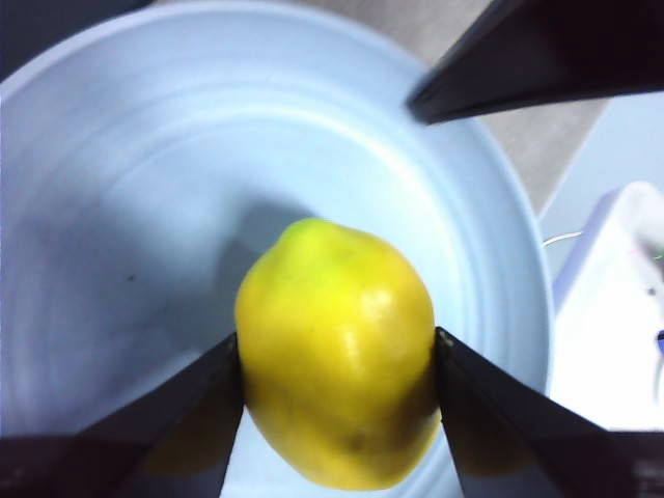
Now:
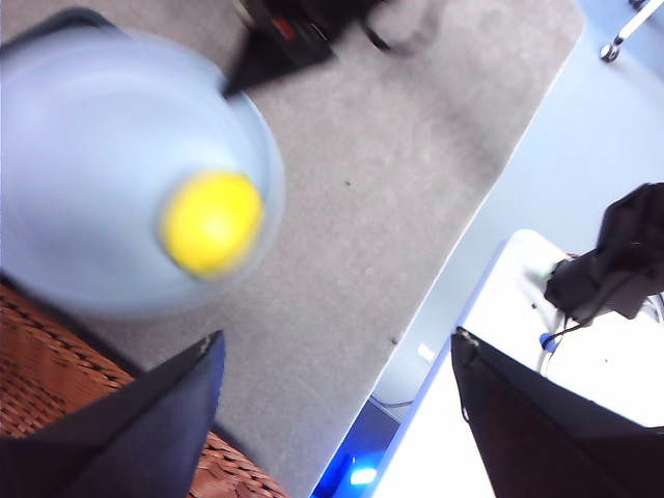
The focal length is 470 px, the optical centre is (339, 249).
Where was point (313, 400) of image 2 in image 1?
hidden
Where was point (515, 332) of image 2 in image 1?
[622, 329]
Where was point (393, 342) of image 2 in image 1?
hidden
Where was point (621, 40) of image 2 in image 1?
out of view
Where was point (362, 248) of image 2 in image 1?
hidden
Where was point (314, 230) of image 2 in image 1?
hidden
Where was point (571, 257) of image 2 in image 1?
out of view
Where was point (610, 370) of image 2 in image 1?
out of view
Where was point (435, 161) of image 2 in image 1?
hidden
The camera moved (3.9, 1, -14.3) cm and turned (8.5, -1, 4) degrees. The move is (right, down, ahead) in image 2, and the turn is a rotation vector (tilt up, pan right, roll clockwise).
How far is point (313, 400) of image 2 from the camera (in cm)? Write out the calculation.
In image 1: hidden, so can't triangulate
Depth by eye ≈ 39.0 cm
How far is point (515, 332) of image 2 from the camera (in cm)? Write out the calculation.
In image 1: (622, 329)
Lens distortion: small
Corrected for the turn = (622, 329) rotated by (-8.5, 1, -4) degrees = (651, 383)
Shift in x = 651 - 515 = 136 px
Pixels from centre = 651 - 339 = 312 px
Depth = (focal length · move right - pixels from centre · move ahead) / shift = (470 · 3.9 - 312 · (-14.3)) / 136 = (1833 - (-4461.6)) / 136 = 6294.6 / 136 = 46.3 cm
